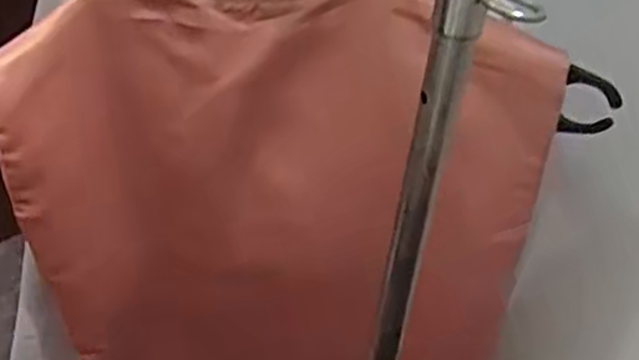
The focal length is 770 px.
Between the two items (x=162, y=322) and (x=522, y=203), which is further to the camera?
(x=162, y=322)

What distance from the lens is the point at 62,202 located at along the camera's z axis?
64.7cm

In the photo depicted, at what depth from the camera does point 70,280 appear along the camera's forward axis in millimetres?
723

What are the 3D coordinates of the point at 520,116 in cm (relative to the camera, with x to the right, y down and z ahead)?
(13.6, -4.3, 55.4)

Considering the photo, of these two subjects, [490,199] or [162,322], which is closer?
[490,199]

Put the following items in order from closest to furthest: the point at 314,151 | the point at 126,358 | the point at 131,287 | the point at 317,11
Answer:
the point at 317,11, the point at 314,151, the point at 131,287, the point at 126,358

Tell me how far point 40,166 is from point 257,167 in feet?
0.61

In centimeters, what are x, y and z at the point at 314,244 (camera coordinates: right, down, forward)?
(-0.5, 5.6, 67.3)

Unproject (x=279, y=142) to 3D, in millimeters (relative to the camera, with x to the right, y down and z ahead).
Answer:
(-32, -30, 614)

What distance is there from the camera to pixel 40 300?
774 millimetres

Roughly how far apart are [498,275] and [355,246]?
0.12 meters

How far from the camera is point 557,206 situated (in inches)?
32.41

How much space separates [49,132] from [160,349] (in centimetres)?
28.4

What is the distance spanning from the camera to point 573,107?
21.72 inches

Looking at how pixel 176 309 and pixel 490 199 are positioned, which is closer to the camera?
pixel 490 199

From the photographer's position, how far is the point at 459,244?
2.071 ft

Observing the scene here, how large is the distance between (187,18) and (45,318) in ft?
1.31

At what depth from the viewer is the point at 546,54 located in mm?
521

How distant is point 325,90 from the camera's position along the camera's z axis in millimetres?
589

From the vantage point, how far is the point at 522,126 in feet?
1.83

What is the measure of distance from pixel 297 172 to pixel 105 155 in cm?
15.9

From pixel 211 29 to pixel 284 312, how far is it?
291 mm

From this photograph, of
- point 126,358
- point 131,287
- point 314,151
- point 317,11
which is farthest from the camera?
point 126,358
